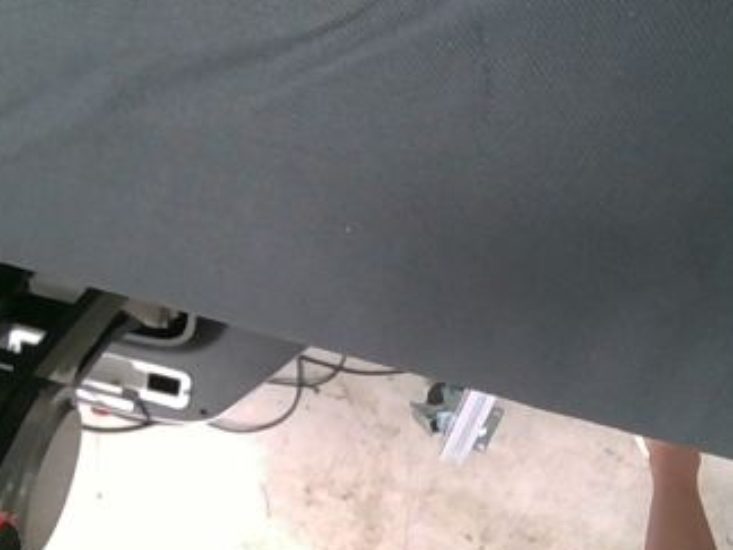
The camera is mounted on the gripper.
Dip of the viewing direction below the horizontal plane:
56°
